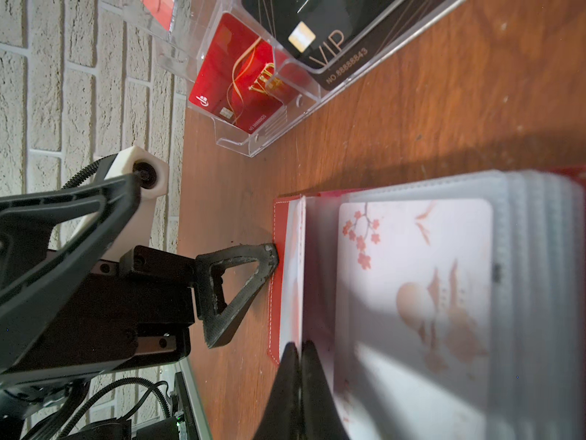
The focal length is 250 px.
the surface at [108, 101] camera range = 20.0 in
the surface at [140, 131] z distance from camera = 21.5 in
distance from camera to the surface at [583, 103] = 2.2 in
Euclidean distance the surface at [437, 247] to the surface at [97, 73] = 26.2 in
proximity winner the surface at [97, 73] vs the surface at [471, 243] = the surface at [471, 243]
